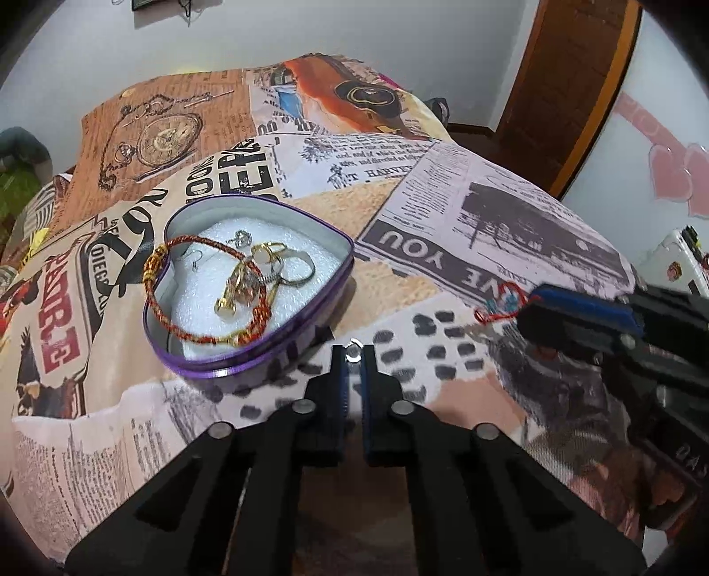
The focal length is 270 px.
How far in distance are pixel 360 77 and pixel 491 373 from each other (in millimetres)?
675

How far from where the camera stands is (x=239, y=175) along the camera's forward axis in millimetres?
190

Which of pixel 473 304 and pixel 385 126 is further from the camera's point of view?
pixel 385 126

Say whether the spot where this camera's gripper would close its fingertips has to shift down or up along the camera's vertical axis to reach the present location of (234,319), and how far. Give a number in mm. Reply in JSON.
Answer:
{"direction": "up", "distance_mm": 21}

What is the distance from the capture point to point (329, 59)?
1.714 feet

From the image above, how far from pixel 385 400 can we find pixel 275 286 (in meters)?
0.068

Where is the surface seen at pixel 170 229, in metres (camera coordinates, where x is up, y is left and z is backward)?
(0.029, 0.094, -0.114)

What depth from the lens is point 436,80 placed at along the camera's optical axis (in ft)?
4.266

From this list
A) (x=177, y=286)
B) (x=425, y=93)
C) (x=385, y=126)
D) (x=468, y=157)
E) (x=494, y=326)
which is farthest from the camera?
(x=425, y=93)

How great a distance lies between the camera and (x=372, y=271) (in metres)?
0.155

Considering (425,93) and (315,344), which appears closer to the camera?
(315,344)

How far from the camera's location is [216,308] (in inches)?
3.98

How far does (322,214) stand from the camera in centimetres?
17.9

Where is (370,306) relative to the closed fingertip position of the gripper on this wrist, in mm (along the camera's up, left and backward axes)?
(24, -8, -10)

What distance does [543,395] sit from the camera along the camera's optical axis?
10.8 centimetres

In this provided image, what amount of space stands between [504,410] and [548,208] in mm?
201

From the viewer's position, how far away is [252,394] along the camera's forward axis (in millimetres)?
104

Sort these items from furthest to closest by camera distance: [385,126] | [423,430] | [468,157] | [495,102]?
[495,102]
[385,126]
[468,157]
[423,430]

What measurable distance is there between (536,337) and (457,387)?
0.043 m

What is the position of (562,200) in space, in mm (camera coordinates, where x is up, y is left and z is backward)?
(368, -898, -884)

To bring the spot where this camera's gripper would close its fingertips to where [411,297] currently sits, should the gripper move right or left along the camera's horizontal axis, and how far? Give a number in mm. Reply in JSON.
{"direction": "right", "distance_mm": 30}

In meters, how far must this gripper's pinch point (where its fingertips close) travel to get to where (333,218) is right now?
0.094

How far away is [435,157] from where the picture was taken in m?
0.249

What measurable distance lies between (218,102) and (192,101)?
2.54 inches

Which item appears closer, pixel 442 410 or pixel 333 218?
pixel 442 410

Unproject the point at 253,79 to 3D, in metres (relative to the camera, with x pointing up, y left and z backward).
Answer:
(0.525, 0.259, -0.507)

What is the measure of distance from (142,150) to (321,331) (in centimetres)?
45.9
